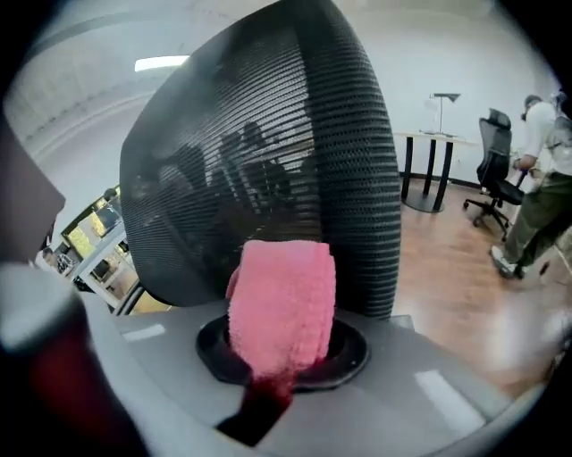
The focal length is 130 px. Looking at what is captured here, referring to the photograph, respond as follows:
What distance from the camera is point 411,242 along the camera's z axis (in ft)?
2.670

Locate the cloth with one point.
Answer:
(281, 300)

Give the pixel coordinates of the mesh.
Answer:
(267, 170)

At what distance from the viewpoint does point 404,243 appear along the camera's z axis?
83.3cm

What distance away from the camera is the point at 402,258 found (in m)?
0.751
